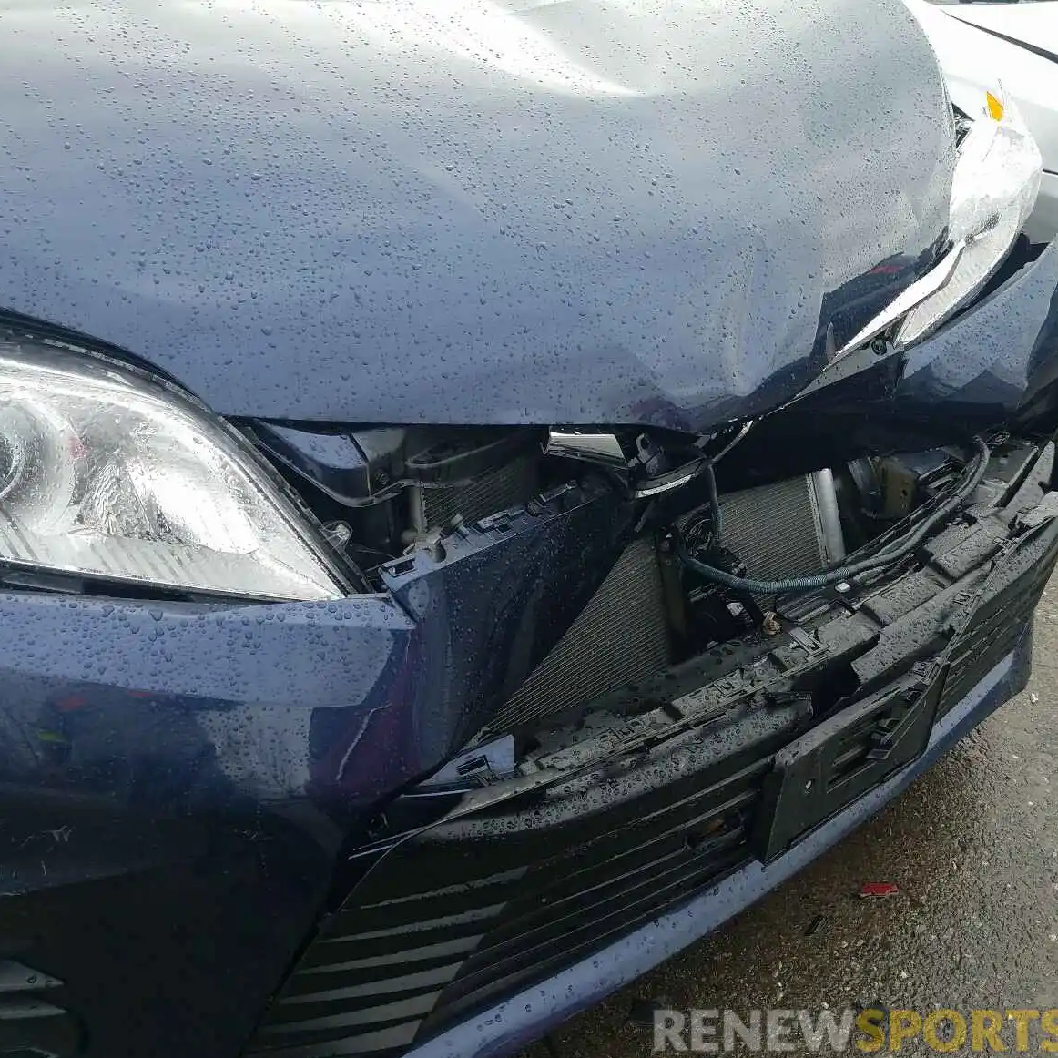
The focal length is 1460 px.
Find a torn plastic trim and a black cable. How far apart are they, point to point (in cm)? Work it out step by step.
Torn plastic trim: pixel (817, 640), depth ≈ 167.9 cm
Black cable: pixel (850, 568), depth ≈ 179.5 cm
Offset in the image plane ≈ 9.6 cm
Depth offset = 179.5 − 167.9 = 11.6 cm
Distance = √(offset in the image plane² + depth offset²) = √(9.6² + 11.6²) = 15.1 cm
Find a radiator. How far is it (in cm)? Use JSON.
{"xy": [641, 612], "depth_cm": 183.8}
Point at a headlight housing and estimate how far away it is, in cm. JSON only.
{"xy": [970, 232], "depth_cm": 197.0}
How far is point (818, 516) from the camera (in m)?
2.071
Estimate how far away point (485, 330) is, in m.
1.420
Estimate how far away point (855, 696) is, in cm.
167.4
